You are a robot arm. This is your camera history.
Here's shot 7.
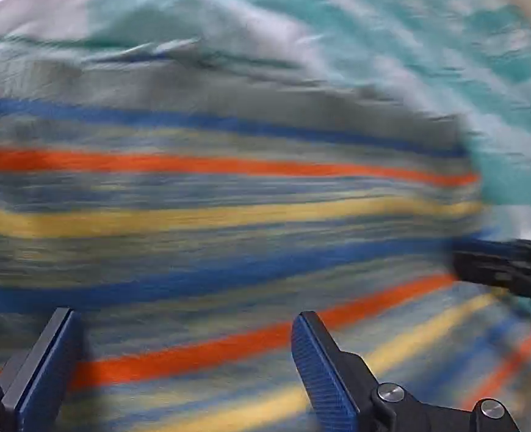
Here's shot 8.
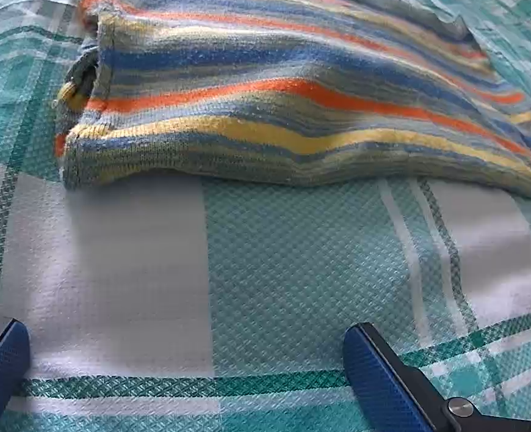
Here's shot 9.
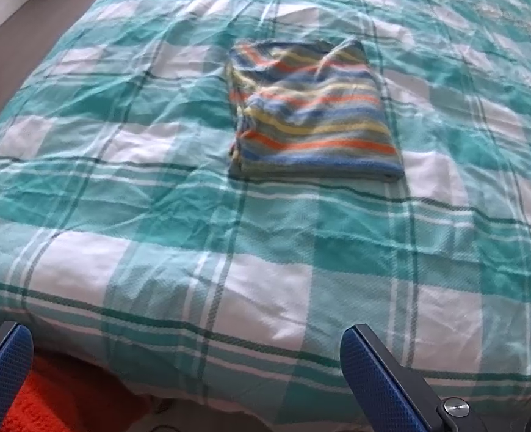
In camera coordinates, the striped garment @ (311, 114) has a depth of 42.0 centimetres.
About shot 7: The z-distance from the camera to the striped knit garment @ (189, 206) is 13.1 centimetres.
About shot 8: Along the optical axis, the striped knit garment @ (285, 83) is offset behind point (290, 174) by 2.8 centimetres.
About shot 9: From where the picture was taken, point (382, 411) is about 8.6 centimetres away.
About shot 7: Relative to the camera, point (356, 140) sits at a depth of 21.3 centimetres.
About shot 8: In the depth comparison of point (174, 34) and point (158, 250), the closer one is point (158, 250).
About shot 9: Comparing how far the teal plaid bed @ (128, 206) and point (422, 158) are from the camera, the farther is point (422, 158).
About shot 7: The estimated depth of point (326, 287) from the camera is 14.8 centimetres.
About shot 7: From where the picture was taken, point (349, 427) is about 7.0 centimetres away.
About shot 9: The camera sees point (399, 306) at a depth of 30.5 centimetres.
